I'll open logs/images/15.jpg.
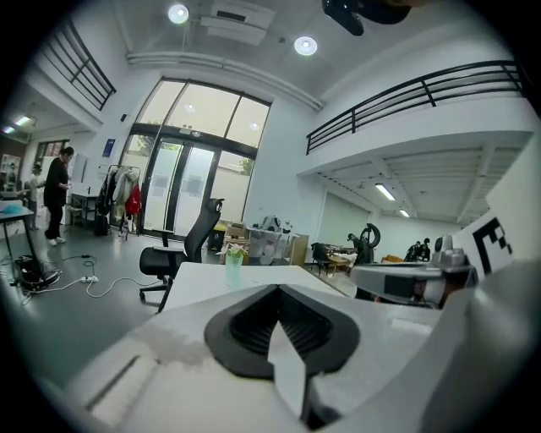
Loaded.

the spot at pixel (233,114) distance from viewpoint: 2.80 meters.
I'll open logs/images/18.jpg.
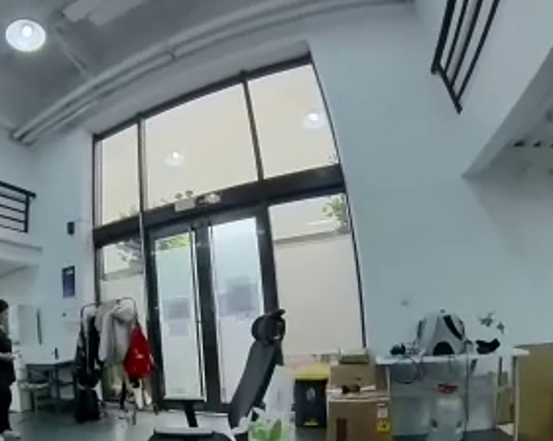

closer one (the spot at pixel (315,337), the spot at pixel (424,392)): The spot at pixel (424,392).
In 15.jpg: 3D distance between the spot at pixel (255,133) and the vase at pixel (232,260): 3.59 meters.
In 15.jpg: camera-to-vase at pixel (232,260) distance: 0.55 meters.
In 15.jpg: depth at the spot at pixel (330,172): 3.21 meters.
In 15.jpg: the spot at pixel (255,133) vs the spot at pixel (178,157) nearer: The spot at pixel (178,157).
